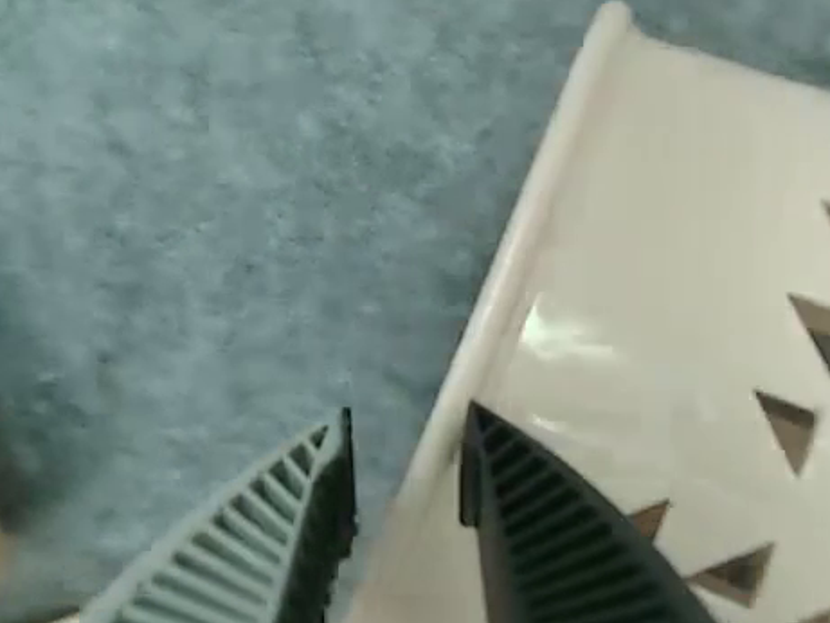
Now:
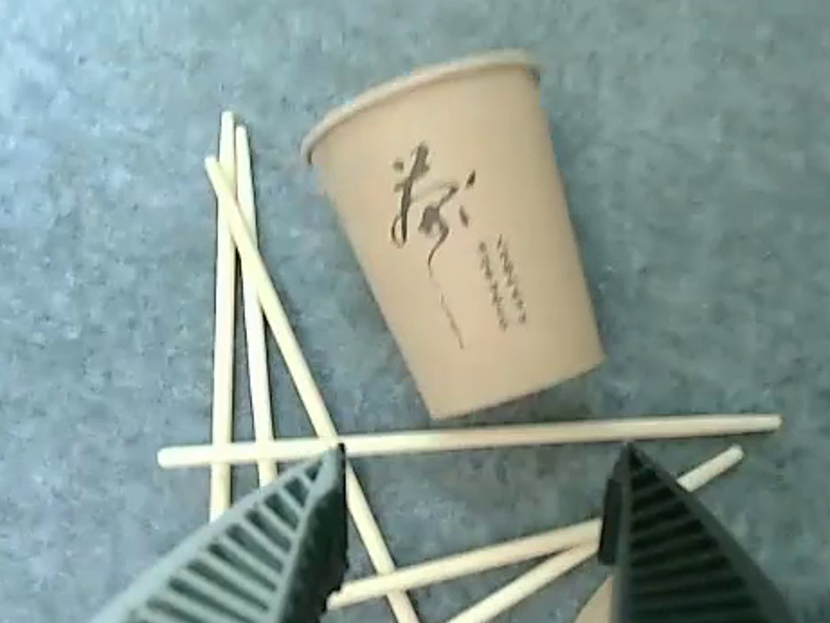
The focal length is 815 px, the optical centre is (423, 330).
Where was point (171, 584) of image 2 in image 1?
on the gripper
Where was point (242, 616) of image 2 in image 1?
on the gripper
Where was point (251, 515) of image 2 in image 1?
on the gripper
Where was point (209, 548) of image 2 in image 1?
on the gripper
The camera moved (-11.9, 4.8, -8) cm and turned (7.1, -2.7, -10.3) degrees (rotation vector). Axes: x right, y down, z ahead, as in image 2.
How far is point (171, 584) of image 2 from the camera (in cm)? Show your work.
Match in image 1: it moves with the camera, so can't triangulate
Depth by eye ≈ 9.5 cm
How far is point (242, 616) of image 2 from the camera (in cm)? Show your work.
Match in image 1: it moves with the camera, so can't triangulate
Depth by eye ≈ 9.1 cm
